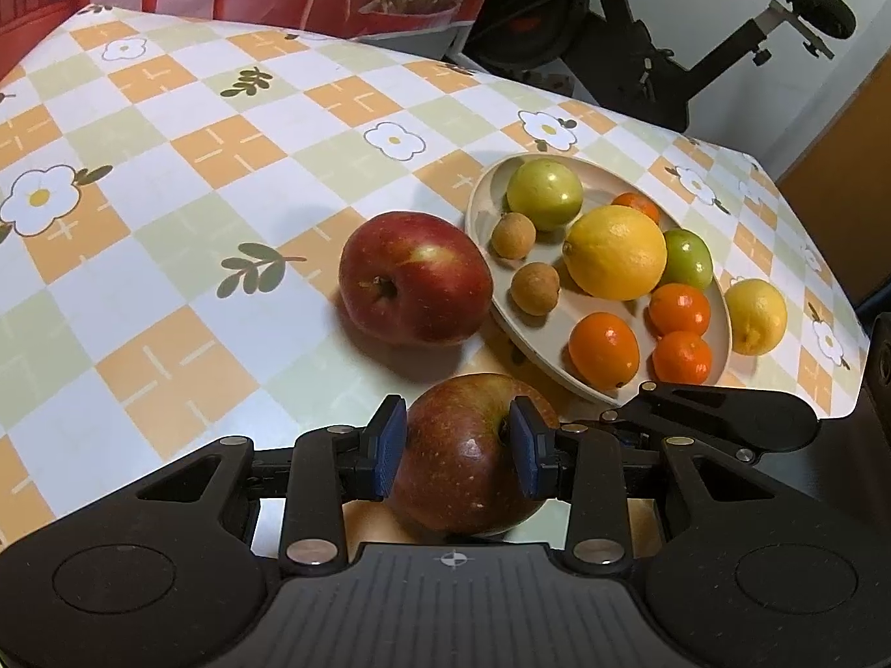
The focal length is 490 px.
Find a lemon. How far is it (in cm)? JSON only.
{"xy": [614, 251], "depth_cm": 26.3}
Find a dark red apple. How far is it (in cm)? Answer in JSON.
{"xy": [416, 280], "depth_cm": 19.6}
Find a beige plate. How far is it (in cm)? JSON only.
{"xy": [488, 210], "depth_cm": 30.0}
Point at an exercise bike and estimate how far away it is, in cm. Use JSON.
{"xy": [535, 19], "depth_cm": 121.9}
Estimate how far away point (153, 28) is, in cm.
32.4
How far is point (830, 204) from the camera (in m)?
0.743
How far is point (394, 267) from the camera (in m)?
0.197
